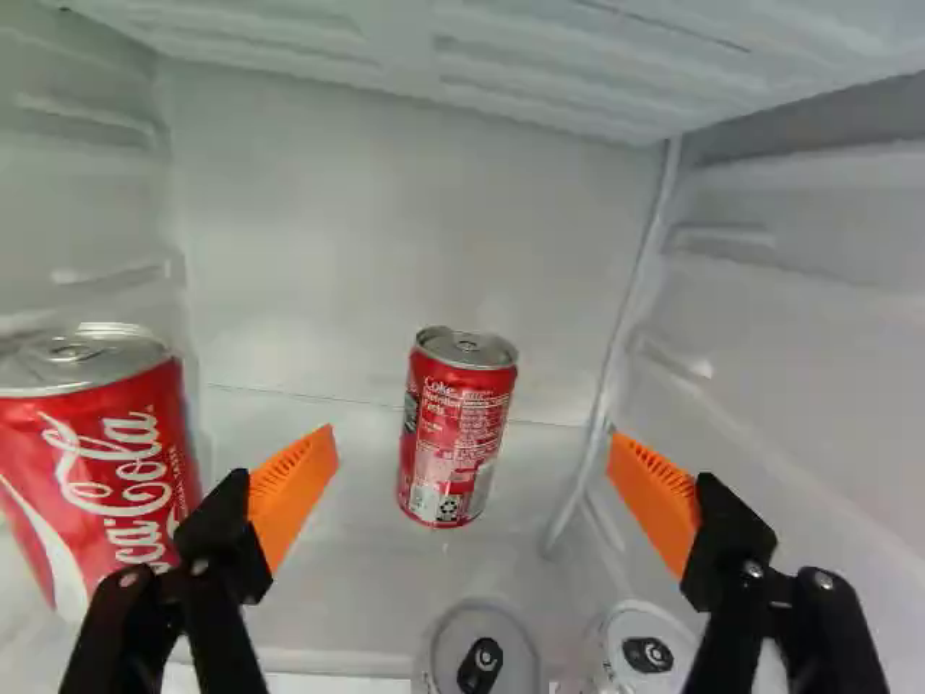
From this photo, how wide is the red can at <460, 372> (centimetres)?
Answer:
Approx. 5.0 cm
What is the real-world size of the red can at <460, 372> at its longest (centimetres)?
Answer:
Approx. 10.7 cm
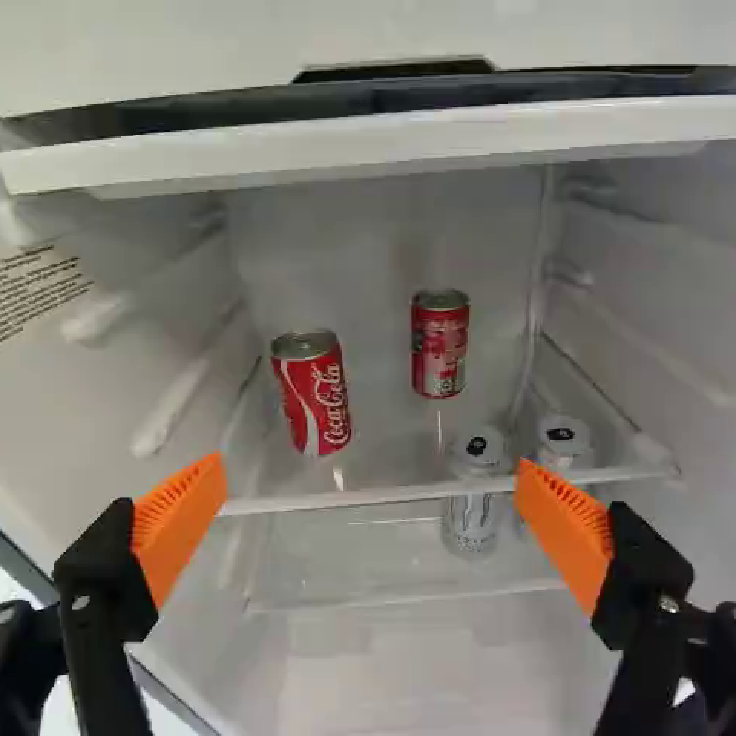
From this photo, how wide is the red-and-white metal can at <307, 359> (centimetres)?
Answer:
Approx. 5.4 cm
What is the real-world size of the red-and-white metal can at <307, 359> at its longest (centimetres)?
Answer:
Approx. 11.1 cm
